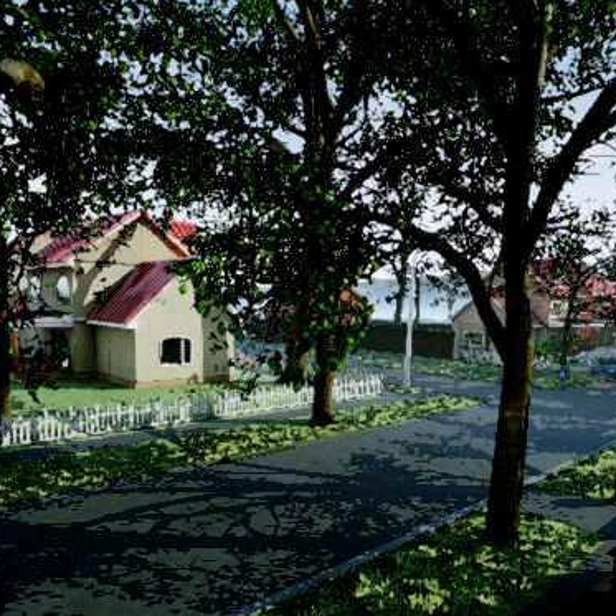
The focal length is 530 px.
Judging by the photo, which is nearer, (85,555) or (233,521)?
(85,555)

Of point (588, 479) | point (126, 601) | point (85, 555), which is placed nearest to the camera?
point (126, 601)

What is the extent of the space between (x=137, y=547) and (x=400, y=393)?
20.9 meters

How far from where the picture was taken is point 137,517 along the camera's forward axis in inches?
438

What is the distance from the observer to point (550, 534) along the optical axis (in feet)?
34.9

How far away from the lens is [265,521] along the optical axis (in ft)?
36.6

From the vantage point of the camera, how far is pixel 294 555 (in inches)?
377

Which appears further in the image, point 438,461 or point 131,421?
point 131,421

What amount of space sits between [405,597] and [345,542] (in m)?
2.28

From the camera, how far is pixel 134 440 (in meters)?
17.1

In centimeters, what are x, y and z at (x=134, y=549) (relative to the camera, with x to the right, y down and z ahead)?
(-336, 469, 962)

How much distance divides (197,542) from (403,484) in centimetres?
622

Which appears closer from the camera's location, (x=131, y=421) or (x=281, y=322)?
(x=281, y=322)

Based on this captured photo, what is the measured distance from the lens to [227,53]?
21.2 metres

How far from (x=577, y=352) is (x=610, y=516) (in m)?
42.8

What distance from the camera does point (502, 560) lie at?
9.26 metres

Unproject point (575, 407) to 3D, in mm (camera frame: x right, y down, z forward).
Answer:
(13746, 5197, 26603)

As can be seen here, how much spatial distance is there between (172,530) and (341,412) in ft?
43.4

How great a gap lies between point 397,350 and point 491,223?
4119 cm

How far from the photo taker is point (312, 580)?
872cm

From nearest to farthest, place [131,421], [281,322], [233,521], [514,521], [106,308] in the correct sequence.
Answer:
[281,322]
[514,521]
[233,521]
[131,421]
[106,308]

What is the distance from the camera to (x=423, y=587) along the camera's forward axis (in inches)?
330

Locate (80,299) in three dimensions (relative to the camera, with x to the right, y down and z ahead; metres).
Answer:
(-12.50, -0.25, 29.49)
